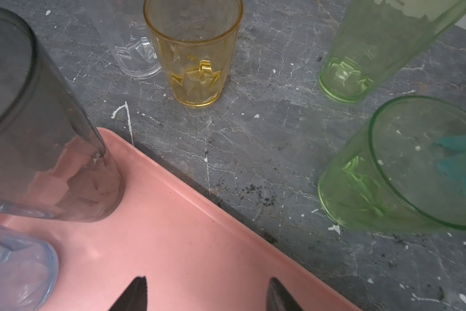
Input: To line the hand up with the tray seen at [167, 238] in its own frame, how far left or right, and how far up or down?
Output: 3.3 cm left / 5.7 cm down
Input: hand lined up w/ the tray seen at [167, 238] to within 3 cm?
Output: no
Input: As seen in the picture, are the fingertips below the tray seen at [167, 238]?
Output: yes
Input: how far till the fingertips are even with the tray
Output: 8.5 cm
